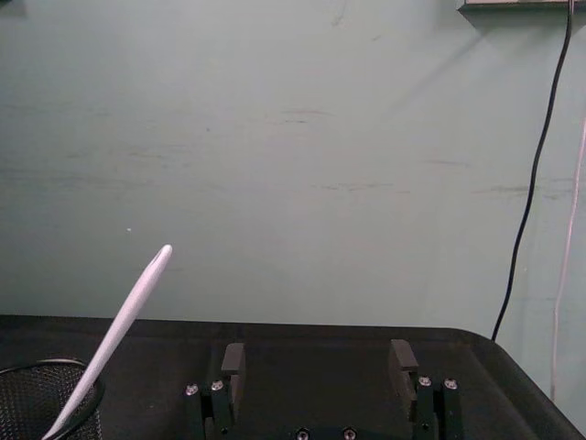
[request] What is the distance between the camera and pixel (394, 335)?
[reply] 0.46 meters
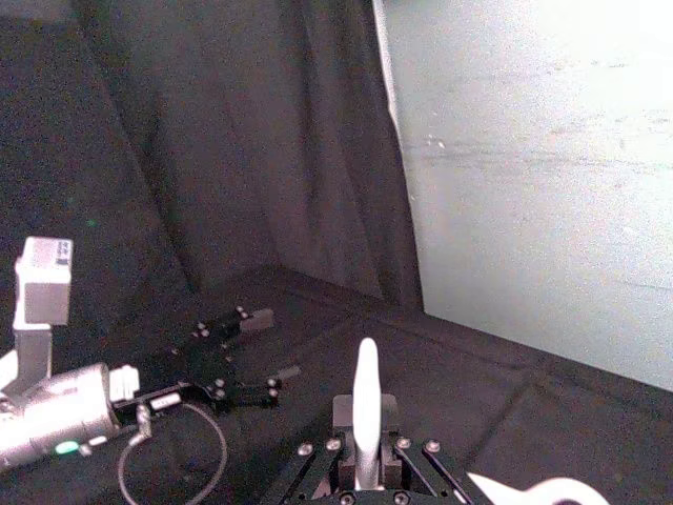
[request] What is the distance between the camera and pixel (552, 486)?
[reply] 0.25 meters
